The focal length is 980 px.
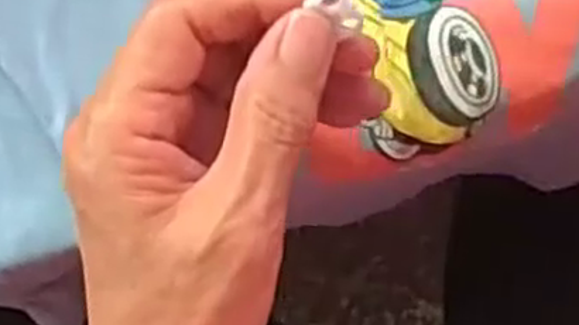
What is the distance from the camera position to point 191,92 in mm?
285

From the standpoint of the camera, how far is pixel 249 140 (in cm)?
26.3

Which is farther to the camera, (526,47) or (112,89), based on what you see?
(526,47)

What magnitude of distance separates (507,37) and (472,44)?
1.2 cm

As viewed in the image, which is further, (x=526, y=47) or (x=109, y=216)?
(x=526, y=47)

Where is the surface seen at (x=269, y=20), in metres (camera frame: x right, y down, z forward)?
(-0.005, -0.039, 0.272)

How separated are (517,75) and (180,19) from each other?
0.410ft

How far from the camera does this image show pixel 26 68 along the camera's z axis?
357mm

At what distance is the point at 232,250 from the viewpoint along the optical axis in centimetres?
25.6

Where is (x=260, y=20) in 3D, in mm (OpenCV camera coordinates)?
(-8, -39, 271)

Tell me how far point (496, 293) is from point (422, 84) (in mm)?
220

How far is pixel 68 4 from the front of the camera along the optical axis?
1.173 feet

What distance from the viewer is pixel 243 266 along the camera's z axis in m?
0.26

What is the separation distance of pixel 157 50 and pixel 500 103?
0.418ft

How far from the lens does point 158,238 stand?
25.9 centimetres

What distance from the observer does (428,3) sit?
1.102ft

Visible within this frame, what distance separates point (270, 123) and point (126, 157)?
39mm

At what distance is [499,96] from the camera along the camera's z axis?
33.2cm

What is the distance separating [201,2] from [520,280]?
0.994 ft

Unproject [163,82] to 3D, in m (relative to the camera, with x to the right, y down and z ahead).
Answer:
(-0.034, -0.021, 0.266)
